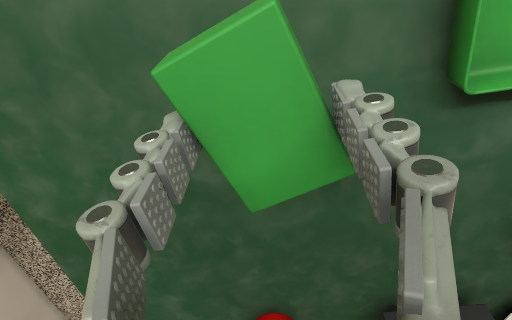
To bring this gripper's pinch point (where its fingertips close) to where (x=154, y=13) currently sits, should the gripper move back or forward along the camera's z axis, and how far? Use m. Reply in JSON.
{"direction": "forward", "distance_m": 0.116}

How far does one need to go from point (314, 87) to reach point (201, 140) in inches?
2.25

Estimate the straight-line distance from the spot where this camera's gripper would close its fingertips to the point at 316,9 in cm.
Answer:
16.1

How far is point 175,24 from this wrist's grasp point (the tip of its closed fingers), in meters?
0.17

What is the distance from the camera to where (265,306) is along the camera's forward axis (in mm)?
481

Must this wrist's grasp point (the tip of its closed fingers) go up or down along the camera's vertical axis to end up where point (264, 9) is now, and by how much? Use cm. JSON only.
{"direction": "up", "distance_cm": 4.3}

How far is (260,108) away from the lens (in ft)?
0.47

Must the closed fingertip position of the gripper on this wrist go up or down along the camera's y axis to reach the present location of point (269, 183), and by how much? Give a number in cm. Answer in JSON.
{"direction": "down", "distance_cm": 2.5}

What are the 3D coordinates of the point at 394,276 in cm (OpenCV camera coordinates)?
(18.5, 15.6, 43.5)

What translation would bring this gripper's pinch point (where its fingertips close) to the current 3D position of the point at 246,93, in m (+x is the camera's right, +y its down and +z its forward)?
(-0.007, -0.016, -0.009)

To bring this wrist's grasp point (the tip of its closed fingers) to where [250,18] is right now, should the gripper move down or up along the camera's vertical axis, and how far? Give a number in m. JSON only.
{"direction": "up", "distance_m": 0.041}

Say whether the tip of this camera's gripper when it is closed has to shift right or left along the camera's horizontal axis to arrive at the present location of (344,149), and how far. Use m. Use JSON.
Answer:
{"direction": "right", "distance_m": 0.039}

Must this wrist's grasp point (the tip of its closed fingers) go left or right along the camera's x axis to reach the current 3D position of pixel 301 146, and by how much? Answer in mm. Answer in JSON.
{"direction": "right", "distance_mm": 18}

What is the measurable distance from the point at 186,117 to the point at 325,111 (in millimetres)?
62

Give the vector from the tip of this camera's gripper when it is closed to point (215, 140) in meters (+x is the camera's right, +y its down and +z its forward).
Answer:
(-0.022, 0.004, 0.004)

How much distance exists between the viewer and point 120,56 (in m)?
0.29

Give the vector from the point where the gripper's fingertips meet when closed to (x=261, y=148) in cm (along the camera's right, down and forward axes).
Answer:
(0.0, 0.7, 0.6)

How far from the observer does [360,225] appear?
0.39 meters

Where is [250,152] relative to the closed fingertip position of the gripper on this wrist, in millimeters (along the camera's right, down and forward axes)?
(-6, 9, 7)

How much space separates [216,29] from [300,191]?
0.286ft
